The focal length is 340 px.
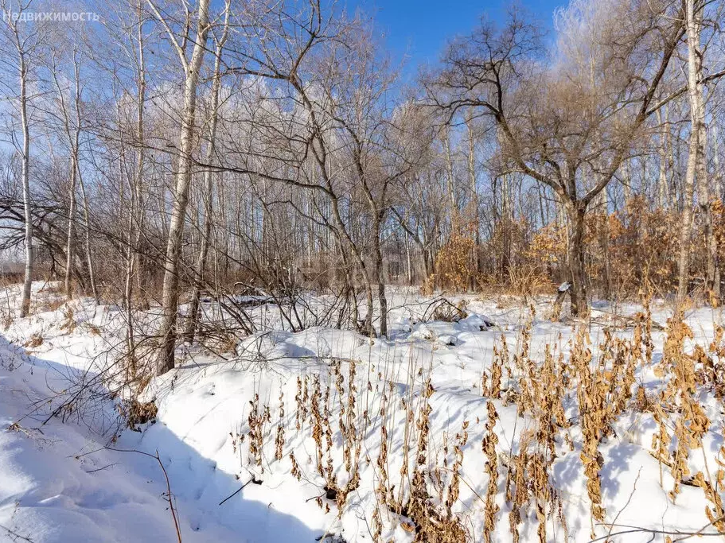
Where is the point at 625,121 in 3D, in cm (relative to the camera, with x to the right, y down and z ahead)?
(488, -280, 642)

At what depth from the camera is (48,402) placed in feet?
11.0

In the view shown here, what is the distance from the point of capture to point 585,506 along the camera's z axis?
1.65 metres

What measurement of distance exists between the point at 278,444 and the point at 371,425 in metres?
0.73

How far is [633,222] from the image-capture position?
969cm

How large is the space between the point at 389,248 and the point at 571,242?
10001mm

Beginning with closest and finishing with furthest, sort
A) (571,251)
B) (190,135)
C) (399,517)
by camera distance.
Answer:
(399,517) → (190,135) → (571,251)

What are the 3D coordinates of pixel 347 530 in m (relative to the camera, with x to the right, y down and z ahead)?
(-0.09, 1.50, 1.98)

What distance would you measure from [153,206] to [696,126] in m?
7.64

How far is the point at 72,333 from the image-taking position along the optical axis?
296 inches

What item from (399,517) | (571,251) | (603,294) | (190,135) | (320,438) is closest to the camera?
(399,517)

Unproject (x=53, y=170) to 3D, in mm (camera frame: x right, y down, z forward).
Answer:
(-12507, -4094, 13767)

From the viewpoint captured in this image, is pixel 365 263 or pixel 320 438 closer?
pixel 320 438

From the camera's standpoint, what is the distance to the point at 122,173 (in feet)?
13.9

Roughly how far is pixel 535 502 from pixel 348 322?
12.2 feet

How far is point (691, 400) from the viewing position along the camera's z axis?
182 cm

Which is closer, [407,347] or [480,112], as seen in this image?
[407,347]

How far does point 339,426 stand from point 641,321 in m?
2.57

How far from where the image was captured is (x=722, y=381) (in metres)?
2.17

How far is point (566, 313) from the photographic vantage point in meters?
6.61

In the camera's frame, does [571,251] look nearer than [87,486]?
No

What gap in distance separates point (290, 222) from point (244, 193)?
1.58 m

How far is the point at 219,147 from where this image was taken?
4.31 meters
